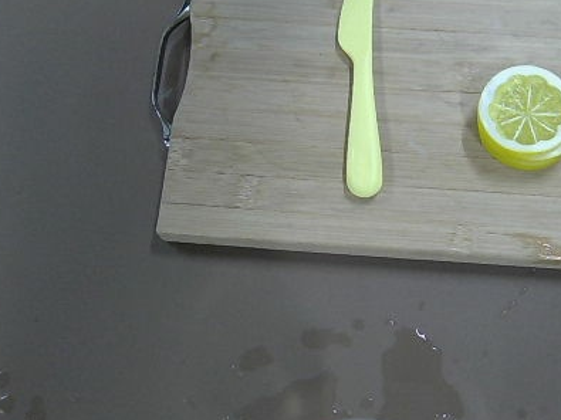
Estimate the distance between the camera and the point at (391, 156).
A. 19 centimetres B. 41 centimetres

B

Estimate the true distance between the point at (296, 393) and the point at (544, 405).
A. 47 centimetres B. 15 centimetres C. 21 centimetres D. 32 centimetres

B

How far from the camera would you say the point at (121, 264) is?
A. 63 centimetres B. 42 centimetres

B

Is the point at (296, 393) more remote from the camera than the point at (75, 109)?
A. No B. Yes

A

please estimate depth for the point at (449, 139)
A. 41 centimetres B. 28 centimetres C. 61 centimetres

A

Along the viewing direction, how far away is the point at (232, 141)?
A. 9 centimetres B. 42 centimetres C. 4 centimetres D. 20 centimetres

B

